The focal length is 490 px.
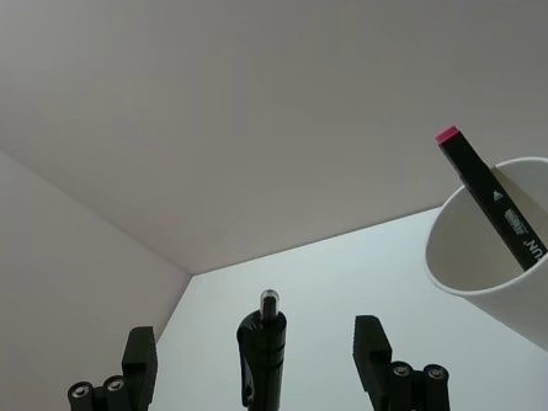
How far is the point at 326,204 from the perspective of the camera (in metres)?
0.606

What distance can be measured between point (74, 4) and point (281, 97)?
0.218m

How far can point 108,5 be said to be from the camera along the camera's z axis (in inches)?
17.10

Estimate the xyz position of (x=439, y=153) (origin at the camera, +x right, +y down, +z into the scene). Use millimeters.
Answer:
(153, -49, 460)

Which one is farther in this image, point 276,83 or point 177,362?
point 177,362

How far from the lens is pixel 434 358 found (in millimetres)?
417

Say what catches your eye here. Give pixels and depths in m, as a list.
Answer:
- marker (485, 196): 0.298 m
- pen (262, 359): 0.167 m

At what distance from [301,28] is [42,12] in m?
0.276

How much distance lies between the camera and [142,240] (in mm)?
949

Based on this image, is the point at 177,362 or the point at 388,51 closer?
the point at 388,51

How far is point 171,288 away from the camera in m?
0.897

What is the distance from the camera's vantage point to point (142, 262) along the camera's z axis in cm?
87.4

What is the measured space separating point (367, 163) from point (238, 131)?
14.4 cm

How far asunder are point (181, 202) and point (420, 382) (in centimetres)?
61.7

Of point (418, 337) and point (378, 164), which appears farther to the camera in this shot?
point (378, 164)

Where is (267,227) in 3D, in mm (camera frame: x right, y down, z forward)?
(-10, 31, 705)

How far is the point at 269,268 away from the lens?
0.714 metres

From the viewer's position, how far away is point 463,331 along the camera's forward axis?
409 mm
